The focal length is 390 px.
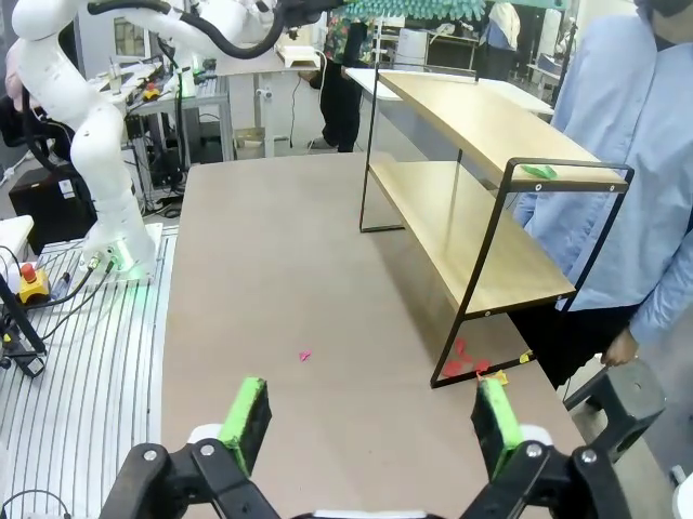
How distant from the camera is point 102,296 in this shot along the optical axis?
82.6 centimetres

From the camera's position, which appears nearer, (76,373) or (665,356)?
(76,373)

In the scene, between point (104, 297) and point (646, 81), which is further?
point (104, 297)

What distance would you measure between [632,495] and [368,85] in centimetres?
216.9

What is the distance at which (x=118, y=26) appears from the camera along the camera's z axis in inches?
90.20

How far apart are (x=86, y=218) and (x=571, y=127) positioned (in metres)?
2.301

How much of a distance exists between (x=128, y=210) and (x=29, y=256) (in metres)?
1.667

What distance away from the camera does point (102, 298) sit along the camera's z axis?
2.689 feet

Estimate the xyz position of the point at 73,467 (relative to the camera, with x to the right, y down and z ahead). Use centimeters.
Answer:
(-48.4, 35.4, 50.7)

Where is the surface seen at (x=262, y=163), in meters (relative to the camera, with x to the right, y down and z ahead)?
(-0.234, -0.296, 1.060)

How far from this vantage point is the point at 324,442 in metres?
0.480

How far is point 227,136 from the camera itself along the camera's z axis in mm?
2220

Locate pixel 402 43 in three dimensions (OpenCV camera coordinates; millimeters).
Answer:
(697, -2767, 4226)

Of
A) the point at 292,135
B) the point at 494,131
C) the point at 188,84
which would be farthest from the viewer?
the point at 292,135

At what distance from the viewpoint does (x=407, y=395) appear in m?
0.543

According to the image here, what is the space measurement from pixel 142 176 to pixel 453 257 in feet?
7.426

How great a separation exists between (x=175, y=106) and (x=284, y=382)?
1.954 metres

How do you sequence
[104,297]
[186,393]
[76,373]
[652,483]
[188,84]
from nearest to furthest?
1. [186,393]
2. [76,373]
3. [104,297]
4. [652,483]
5. [188,84]

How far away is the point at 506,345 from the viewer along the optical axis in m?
0.620

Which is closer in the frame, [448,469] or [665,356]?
[448,469]

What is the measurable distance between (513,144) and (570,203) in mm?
343

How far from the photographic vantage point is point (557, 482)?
8.1 cm

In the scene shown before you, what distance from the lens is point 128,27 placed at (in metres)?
2.241
